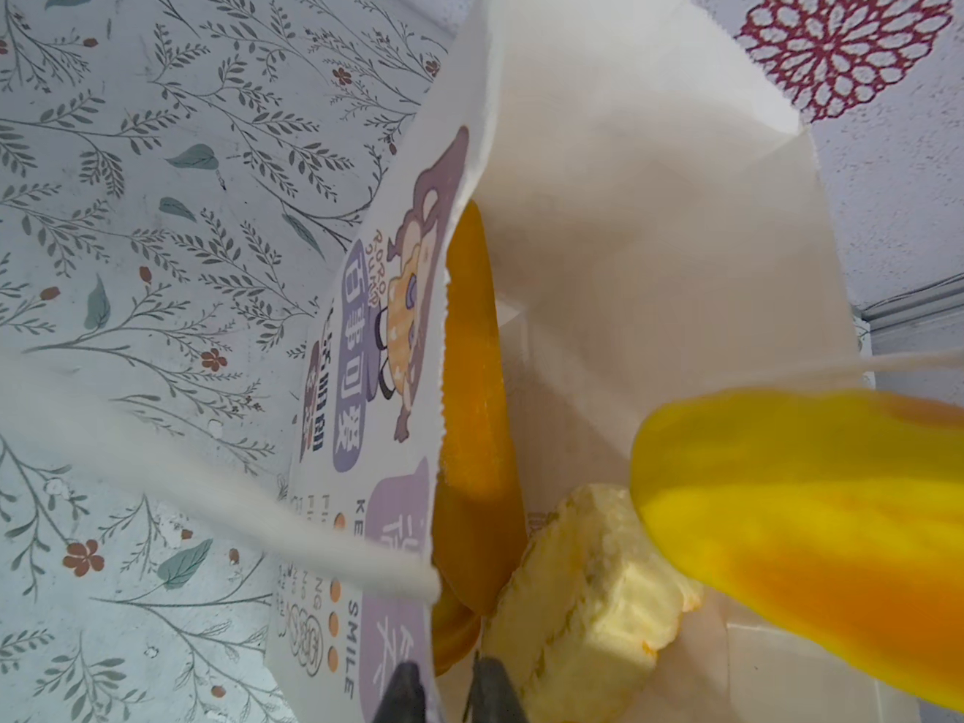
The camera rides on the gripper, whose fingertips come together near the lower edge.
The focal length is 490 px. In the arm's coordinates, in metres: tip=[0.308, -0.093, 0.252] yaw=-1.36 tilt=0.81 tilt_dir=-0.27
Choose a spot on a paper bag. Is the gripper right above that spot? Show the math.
Paper bag: pixel (633, 148)
Where the gripper would land: (365, 637)
Error right in the picture ≈ 0.070 m
Error up in the picture ≈ 0.142 m
Picture right, in the arm's axes = (cos(yaw), sin(yaw)) = (cos(-1.36), sin(-1.36)) = (0.209, -0.978)
Picture up, in the arm's axes = (-sin(yaw), cos(yaw)) = (0.978, 0.209)
Move = error right * picture right + error up * picture up = 0.070 * (0.209, -0.978) + 0.142 * (0.978, 0.209) = (0.154, -0.039) m
Goal = tip + move = (0.308, -0.093) + (0.154, -0.039) = (0.462, -0.132) m
Length of the move = sqrt(0.154^2 + (-0.039)^2) = 0.159 m
Lined up (within 0.02 m)? 0.159 >= 0.02, so no
